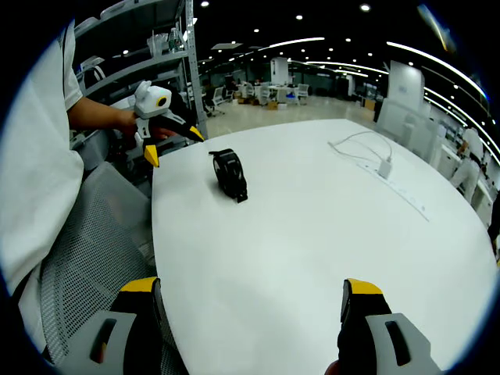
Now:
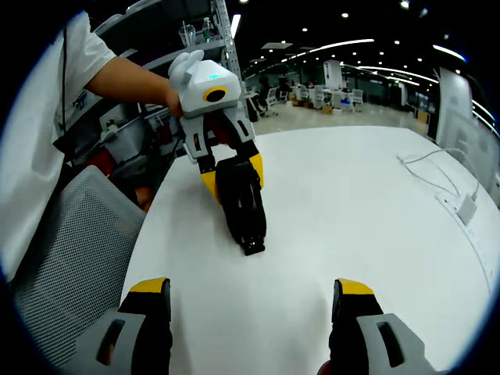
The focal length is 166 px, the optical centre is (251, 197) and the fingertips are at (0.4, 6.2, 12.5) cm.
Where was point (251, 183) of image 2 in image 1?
[237, 162]
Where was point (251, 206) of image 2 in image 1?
[239, 174]
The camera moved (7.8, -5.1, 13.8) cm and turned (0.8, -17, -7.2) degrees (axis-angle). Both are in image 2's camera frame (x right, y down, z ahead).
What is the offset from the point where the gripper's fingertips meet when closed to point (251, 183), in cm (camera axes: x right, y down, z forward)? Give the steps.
Same point in image 1: (237, 162)
Lens distortion: small
Without the rotation = (237, 162) rotated by (-0.8, 17, 7.2) degrees = (291, 165)
Disparity in x = 291 - 251 = 40 px
Pixels from centre = 291 - 251 = 40 px
Depth = (focal length * move right - pixels from centre * move ahead) / disparity = (166 * 7.8 - 40 * 13.8) / 40 = (1294.8 - 552) / 40 = 742.8 / 40 = 18.6 cm
Right of the camera = (x - centre x) * depth / focal length = (251 - 251) * 18.6 / 166 = 0.0 cm
Down from the camera = (y - centre y) * depth / focal length = (183 - 197) * 18.6 / 166 = -1.6 cm
From the fingertips = (right, down, depth) - fingertips = (0.0, -1.6, 18.6) - (0.4, 6.2, 12.5) = (-0.4, -7.8, 6.1) cm
Between the fingers? no
